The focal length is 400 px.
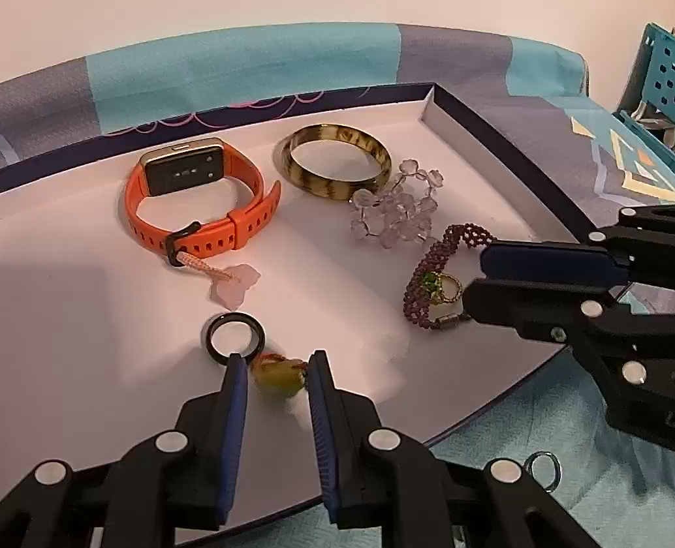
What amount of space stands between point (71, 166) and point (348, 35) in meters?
0.23

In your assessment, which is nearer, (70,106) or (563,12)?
(70,106)

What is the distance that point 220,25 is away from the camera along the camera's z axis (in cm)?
24.2

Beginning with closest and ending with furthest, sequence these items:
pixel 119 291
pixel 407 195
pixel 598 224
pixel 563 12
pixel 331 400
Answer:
pixel 331 400, pixel 119 291, pixel 407 195, pixel 598 224, pixel 563 12

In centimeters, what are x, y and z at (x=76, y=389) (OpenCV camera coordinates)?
(-9.5, 4.4, 12.1)

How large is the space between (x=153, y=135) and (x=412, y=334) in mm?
160

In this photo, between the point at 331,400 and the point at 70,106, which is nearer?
the point at 331,400

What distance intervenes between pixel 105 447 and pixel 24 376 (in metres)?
0.05

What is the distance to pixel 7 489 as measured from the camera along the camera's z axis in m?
0.09

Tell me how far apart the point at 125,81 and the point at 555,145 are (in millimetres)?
340

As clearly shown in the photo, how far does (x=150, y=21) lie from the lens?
213 millimetres

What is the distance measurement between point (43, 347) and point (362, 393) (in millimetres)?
127

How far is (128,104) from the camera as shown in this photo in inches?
9.05

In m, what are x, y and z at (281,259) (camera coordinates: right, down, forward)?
(-0.025, -0.006, 0.175)

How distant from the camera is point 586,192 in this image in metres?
0.26

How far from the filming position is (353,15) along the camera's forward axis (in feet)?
0.94

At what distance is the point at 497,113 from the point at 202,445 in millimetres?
325

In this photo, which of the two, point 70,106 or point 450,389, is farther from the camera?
point 70,106

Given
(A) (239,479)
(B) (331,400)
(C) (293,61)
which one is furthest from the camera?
(C) (293,61)

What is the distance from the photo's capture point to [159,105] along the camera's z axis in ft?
0.80

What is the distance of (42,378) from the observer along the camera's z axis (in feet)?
0.39

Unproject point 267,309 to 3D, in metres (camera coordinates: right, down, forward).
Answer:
(-0.028, 0.014, 0.159)

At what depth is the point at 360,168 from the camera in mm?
225
